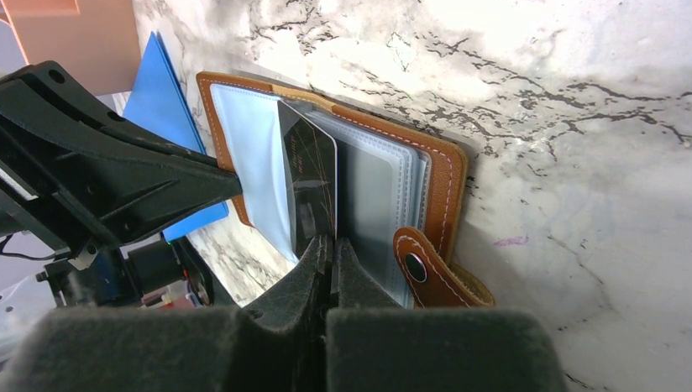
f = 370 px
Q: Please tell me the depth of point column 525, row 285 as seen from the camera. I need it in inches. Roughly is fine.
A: 4 in, roughly.
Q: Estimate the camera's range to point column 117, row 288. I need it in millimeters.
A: I'd estimate 429 mm.
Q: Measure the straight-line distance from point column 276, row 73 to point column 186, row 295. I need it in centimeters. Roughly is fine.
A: Close to 43 cm.
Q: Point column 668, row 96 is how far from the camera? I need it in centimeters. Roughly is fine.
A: It's 7 cm away.
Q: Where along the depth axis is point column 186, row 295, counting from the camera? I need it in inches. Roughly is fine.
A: The depth is 20 in.
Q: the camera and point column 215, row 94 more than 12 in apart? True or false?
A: false
